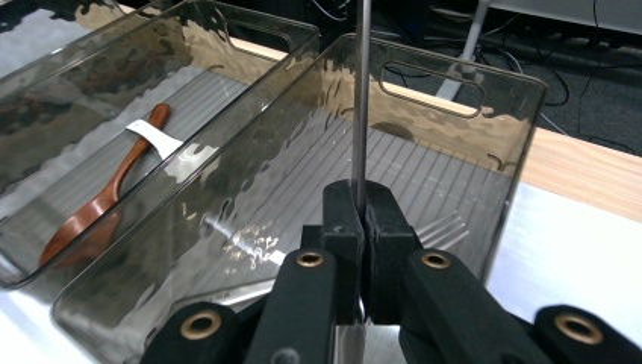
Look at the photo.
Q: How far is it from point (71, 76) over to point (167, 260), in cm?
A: 20.9 cm
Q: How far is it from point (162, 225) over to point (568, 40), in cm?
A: 185.8 cm
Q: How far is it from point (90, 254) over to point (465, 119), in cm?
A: 26.2 cm
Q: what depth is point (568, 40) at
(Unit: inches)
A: 56.9 in
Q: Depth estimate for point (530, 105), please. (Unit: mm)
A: 220 mm
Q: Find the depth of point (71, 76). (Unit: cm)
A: 28.3 cm
